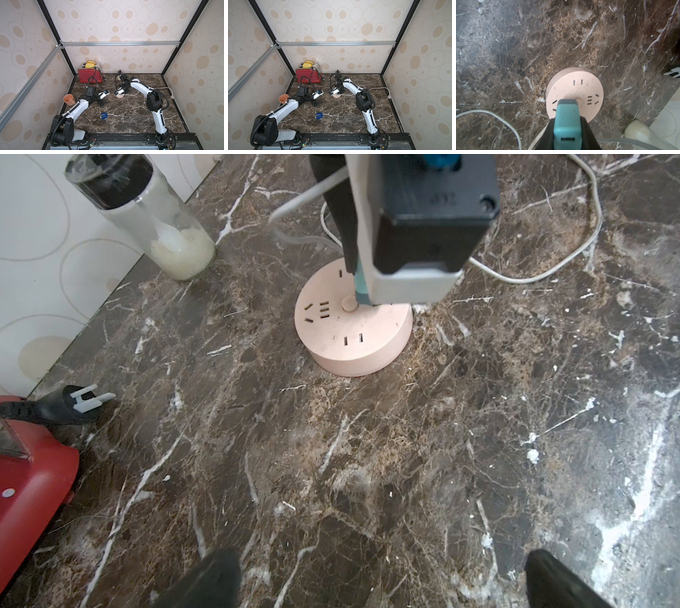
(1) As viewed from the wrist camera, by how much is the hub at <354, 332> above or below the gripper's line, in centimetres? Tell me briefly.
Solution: 2.1 cm up in the tool frame.
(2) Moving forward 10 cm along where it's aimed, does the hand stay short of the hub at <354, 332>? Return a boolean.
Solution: True
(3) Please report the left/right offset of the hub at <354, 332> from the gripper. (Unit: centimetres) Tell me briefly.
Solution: Roughly 2.1 cm left for the hub at <354, 332>.
